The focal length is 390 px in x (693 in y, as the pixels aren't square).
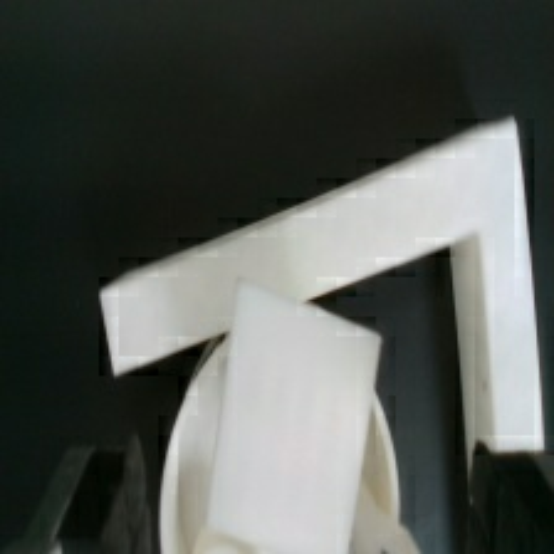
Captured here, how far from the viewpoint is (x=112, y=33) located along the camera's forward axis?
177 mm

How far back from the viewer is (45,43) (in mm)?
176

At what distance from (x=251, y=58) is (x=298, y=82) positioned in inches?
0.88

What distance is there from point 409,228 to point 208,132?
9.2cm

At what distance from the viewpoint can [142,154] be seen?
0.594 ft

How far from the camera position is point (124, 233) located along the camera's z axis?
0.184 meters

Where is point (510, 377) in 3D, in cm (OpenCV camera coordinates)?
(9.5, 2.4, 16.2)

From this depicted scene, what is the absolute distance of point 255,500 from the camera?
0.092 m

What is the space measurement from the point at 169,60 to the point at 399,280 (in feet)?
0.400

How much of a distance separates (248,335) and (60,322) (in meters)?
0.138

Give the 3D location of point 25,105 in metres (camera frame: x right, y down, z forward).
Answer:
(-0.116, -0.043, 0.178)

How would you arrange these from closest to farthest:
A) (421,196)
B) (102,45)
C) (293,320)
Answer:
(293,320) → (421,196) → (102,45)

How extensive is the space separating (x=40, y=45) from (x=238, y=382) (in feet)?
0.491

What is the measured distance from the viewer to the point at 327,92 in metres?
0.180

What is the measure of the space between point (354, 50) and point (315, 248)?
2.37 inches

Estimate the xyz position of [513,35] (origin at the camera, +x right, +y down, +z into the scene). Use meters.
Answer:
(0.106, -0.061, 0.180)

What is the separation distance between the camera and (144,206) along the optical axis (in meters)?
0.183

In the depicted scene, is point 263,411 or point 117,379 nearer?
point 263,411

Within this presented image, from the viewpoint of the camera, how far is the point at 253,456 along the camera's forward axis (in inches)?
3.58

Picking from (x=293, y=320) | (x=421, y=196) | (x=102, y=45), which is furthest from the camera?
(x=102, y=45)

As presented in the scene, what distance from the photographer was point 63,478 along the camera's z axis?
74 millimetres

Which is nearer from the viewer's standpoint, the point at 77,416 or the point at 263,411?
the point at 263,411
